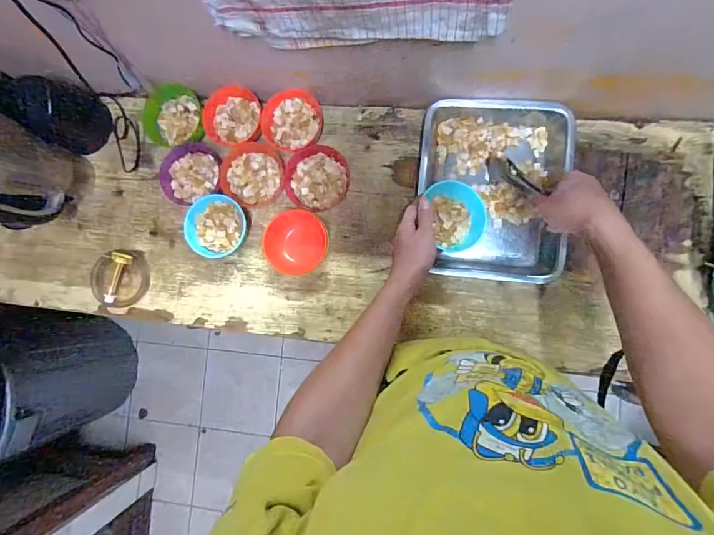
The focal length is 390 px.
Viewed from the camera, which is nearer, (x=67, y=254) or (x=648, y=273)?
(x=648, y=273)

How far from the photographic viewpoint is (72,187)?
0.77m

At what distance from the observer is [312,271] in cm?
71.2

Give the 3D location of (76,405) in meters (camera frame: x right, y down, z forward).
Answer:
(-0.908, 0.447, 1.260)

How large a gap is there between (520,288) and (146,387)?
1.44 m

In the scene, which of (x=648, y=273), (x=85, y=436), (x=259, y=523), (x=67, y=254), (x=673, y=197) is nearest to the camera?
(x=259, y=523)

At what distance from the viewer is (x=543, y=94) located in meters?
0.62

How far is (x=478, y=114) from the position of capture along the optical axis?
0.68 meters

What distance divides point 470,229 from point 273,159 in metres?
0.38

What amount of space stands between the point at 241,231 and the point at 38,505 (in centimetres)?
102.9

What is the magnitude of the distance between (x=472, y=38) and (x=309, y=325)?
0.51 metres

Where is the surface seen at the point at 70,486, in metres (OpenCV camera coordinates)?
(-0.852, 0.650, 1.158)

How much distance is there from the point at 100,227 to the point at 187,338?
2.755 feet

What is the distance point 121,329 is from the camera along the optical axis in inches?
57.50

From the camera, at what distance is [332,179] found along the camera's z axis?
0.69 metres

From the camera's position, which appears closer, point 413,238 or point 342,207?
point 413,238

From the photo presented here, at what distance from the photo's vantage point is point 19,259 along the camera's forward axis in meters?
0.80

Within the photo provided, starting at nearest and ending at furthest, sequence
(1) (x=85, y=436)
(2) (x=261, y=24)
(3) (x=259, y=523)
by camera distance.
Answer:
(3) (x=259, y=523), (2) (x=261, y=24), (1) (x=85, y=436)

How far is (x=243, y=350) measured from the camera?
1497 mm

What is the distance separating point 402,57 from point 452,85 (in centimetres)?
10.5

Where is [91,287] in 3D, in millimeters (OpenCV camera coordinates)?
(-511, 39, 749)

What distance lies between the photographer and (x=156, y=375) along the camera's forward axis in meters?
1.51

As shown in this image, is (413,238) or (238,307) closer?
(413,238)
